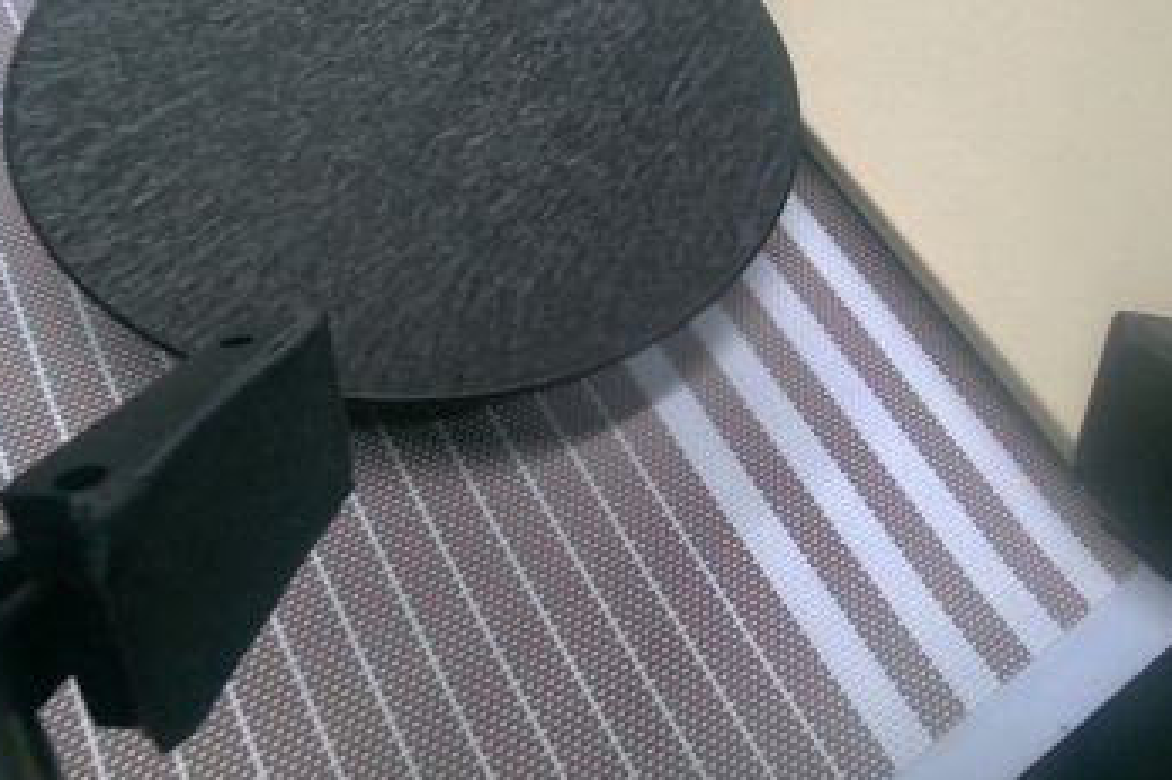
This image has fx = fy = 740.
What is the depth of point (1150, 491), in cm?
7.8
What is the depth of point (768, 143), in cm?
21.1
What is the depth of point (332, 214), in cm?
19.0
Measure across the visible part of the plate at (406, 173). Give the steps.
Physical span ≈ 18.6 cm
Opposite edges: (21, 200), (785, 200)
Apparent span = 785 - 21 = 764 px
